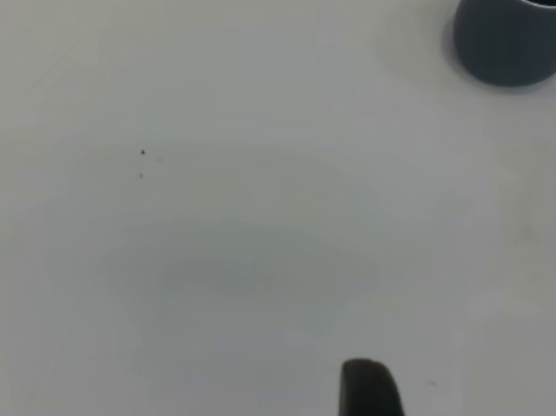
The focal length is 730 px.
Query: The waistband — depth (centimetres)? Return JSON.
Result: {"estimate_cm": null}
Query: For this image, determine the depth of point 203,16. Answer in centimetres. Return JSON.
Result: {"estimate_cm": 59.5}
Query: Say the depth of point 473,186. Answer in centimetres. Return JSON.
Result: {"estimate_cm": 52.5}
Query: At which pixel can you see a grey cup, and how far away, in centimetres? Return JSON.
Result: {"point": [527, 22], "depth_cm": 51.2}
